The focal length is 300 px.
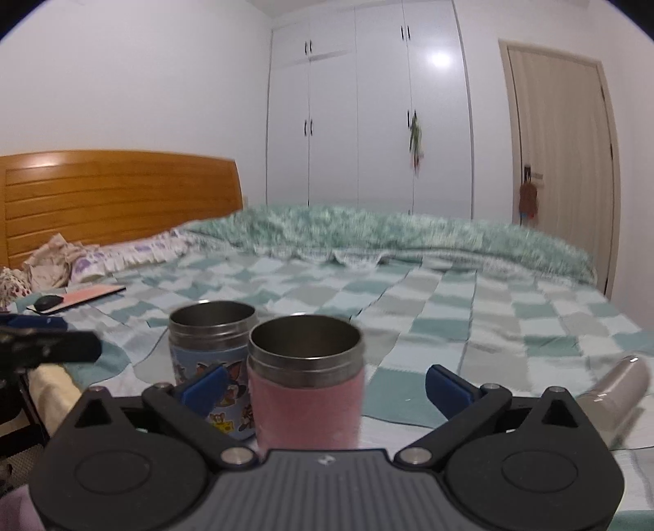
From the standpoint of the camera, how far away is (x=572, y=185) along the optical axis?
1.536 metres

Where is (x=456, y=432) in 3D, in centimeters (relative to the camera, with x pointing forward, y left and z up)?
(6.5, -3.1, -3.4)

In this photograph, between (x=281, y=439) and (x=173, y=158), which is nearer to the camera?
(x=281, y=439)

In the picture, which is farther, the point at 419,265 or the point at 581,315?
the point at 419,265

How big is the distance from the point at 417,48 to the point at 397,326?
239.1cm

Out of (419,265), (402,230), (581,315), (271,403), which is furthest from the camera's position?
(402,230)

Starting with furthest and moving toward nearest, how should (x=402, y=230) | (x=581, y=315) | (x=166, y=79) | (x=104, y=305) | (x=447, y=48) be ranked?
(x=447, y=48) > (x=166, y=79) > (x=402, y=230) > (x=104, y=305) > (x=581, y=315)

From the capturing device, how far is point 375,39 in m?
1.814

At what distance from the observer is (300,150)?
2367 mm

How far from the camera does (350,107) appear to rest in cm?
208.8

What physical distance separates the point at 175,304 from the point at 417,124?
207.9 centimetres

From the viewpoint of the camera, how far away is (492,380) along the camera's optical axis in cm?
33.0

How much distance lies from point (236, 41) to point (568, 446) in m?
2.929

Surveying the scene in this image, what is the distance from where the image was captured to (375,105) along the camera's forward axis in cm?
200.5

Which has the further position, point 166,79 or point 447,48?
point 447,48

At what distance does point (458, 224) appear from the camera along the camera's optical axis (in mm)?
1016

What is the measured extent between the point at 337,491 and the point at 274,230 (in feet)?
4.338

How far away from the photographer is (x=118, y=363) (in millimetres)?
333

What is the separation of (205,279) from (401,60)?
2237 millimetres

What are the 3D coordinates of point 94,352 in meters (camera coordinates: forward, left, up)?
(0.131, 0.131, -0.032)

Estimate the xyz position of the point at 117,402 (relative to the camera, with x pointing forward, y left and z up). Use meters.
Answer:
(0.075, 0.067, -0.034)

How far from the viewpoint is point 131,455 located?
4.8 centimetres

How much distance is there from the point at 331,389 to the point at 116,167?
1.717 m
